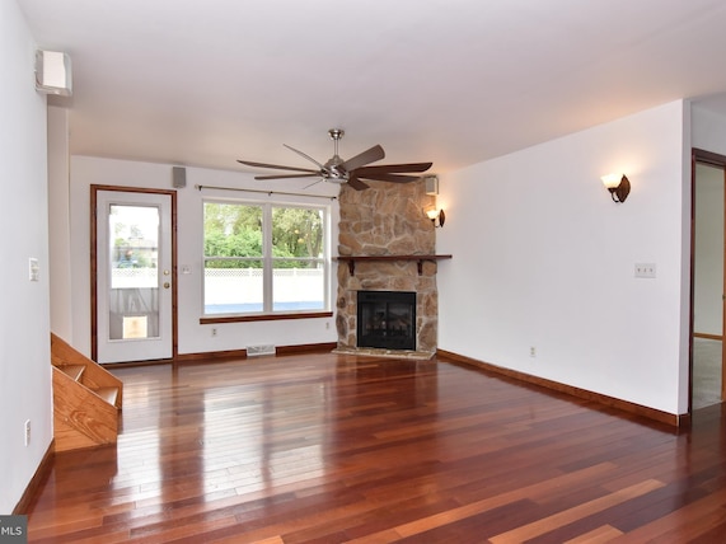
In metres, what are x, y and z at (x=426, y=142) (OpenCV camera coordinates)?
(0.65, -1.33, 4.56)

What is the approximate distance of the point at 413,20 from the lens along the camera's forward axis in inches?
91.1

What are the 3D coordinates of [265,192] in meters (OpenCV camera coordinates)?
(-1.35, -1.09, 6.00)

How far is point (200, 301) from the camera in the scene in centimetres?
567

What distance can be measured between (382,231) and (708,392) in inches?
158

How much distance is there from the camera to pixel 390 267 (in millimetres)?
6317

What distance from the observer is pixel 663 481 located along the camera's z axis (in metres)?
2.57

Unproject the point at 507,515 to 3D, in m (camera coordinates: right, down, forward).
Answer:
(0.70, 1.18, 2.17)

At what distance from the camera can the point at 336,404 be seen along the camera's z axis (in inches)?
152

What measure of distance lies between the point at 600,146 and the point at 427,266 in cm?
270

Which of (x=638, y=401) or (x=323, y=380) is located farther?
(x=323, y=380)

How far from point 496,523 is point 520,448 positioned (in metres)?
0.98

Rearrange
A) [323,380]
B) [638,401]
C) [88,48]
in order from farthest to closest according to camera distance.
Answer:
[323,380] > [638,401] > [88,48]

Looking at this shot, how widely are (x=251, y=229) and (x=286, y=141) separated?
1.97 metres

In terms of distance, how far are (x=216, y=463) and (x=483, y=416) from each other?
2.10 meters

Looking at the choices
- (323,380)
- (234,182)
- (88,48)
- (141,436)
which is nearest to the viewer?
(88,48)

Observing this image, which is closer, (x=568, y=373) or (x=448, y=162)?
(x=568, y=373)

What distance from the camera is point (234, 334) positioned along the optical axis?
5.87 metres

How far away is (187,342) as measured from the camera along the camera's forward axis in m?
5.59

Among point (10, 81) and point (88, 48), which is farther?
point (88, 48)

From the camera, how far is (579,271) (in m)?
4.28

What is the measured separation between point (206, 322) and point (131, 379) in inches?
50.4

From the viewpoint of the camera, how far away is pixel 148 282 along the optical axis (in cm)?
542
